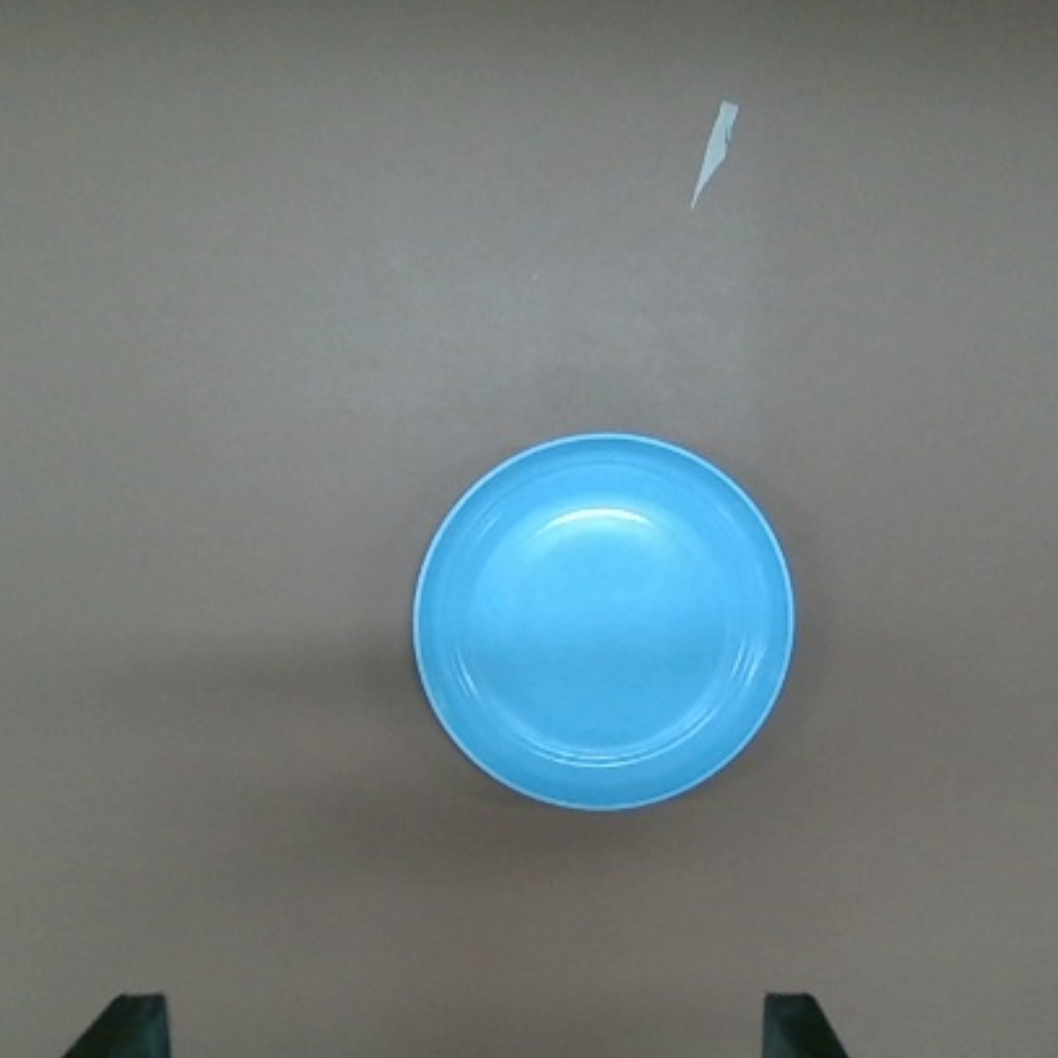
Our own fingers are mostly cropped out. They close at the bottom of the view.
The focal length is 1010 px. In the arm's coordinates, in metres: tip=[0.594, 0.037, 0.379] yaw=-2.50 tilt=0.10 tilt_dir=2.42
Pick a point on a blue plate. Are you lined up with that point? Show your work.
Blue plate: pixel (601, 617)
Spot straight below the gripper: (498, 618)
Error right in the picture ≈ 0.056 m
Error up in the picture ≈ 0.000 m
Picture right, in the arm's axes = (cos(yaw), sin(yaw)) = (cos(-2.50), sin(-2.50)) = (-0.801, -0.598)
Picture up, in the arm's axes = (-sin(yaw), cos(yaw)) = (0.598, -0.801)
Move = error right × picture right + error up × picture up = 0.056 × (-0.801, -0.598) + 0.000 × (0.598, -0.801) = (-0.045, -0.033) m
New position = tip + move = (0.594, 0.037) + (-0.045, -0.033) = (0.549, 0.004) m
Distance to move = √((-0.045)² + (-0.033)²) = 0.056 m
Lined up (within 0.02 m)? 0.056 ≥ 0.02, so no
